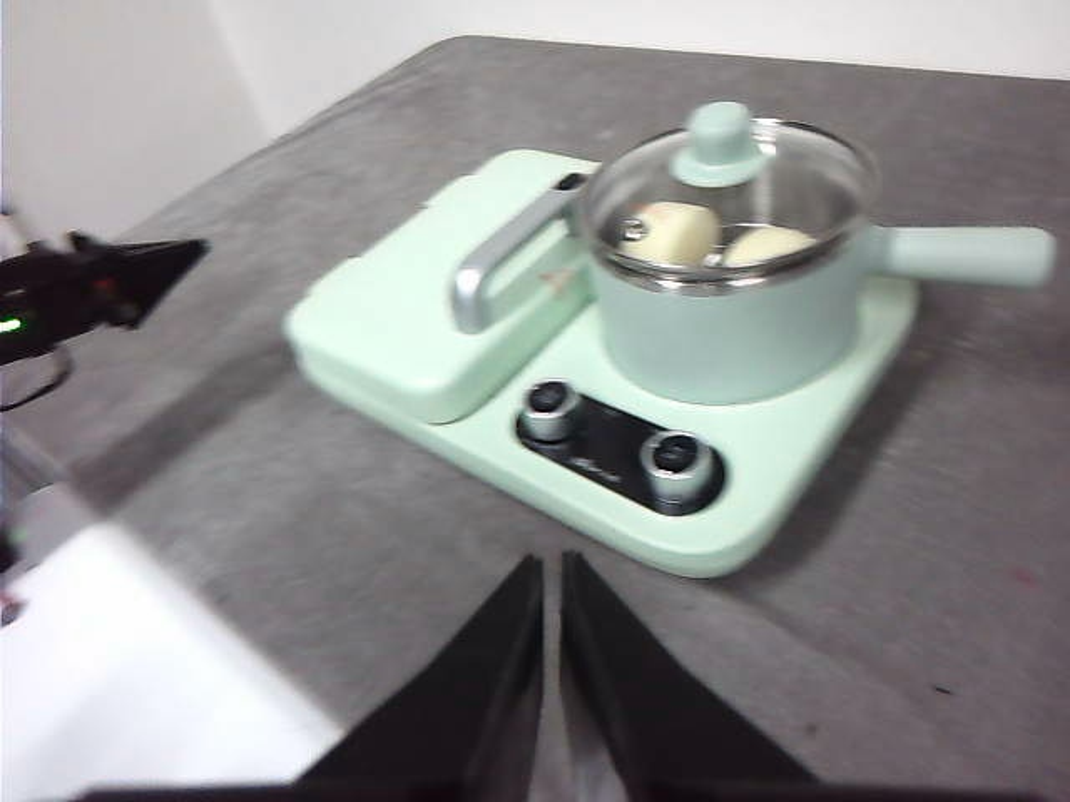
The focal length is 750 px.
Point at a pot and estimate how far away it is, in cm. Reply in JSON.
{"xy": [729, 233], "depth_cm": 42.4}
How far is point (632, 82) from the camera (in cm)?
86.7
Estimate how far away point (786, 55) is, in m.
0.828
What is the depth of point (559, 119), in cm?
84.3
